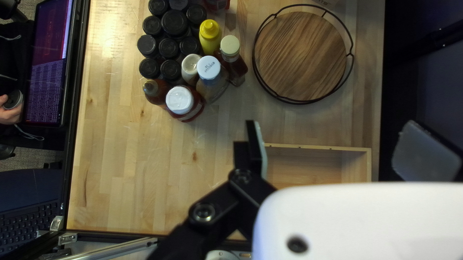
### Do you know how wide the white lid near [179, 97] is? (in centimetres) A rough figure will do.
6 cm.

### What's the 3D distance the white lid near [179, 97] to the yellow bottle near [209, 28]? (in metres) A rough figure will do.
0.15 m.

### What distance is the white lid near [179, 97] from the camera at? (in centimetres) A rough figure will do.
49 cm.

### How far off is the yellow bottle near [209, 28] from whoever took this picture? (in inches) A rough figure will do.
20 in.

